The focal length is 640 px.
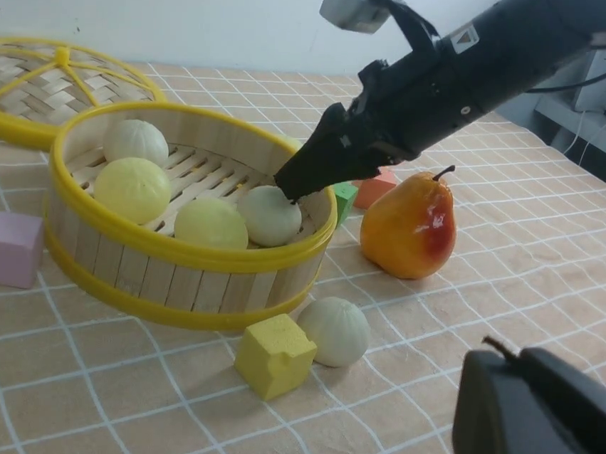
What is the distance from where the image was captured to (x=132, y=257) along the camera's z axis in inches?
15.91

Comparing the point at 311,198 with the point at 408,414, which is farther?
the point at 311,198

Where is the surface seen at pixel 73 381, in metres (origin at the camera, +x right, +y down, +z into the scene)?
(-0.132, 0.089, 0.362)

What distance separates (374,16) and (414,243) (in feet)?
0.66

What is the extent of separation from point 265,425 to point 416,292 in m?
0.23

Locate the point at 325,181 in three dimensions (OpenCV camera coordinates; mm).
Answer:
(16, -33, 459)

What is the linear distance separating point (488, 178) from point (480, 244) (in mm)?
196

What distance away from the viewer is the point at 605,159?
127.5cm

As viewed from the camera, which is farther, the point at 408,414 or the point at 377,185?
the point at 377,185

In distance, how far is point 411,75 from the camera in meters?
0.41

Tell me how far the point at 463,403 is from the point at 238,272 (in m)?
0.31

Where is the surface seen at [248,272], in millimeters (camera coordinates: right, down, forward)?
(-36, 30, 419)

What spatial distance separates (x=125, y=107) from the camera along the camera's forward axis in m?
0.53

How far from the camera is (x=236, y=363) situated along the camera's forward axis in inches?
16.31

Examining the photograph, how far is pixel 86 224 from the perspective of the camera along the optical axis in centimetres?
40.9

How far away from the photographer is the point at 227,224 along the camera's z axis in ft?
1.48

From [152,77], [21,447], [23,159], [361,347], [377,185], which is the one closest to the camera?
[21,447]

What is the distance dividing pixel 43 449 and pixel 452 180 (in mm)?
604

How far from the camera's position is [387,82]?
1.390 feet

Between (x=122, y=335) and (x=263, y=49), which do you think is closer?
(x=122, y=335)

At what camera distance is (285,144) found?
1.886 ft

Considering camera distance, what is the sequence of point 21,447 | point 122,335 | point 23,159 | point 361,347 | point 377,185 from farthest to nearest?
point 377,185, point 23,159, point 361,347, point 122,335, point 21,447

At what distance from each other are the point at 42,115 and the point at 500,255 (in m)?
0.47
